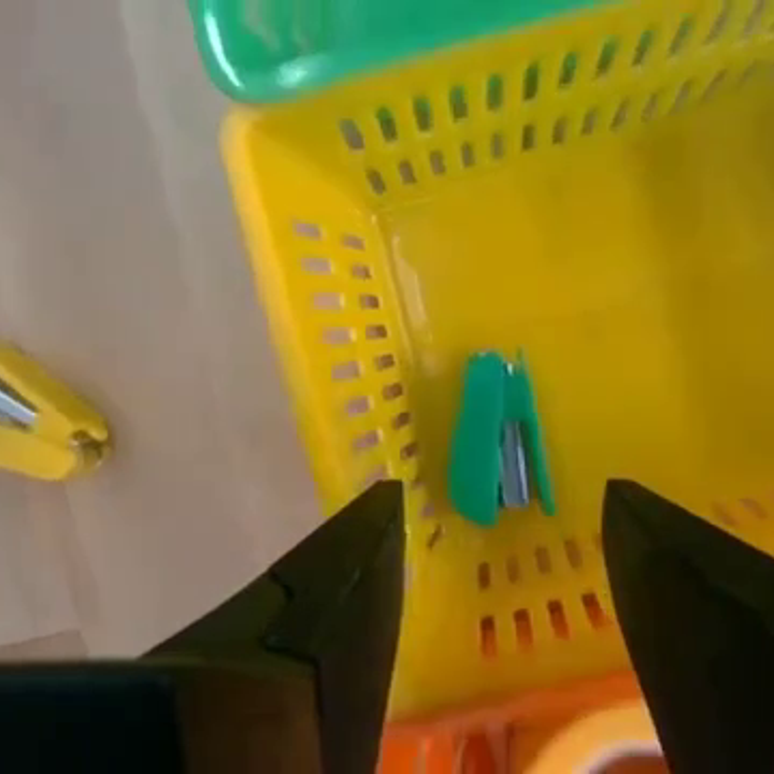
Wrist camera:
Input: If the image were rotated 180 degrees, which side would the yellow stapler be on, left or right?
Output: right
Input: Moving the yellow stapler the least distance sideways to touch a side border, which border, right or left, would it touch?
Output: left
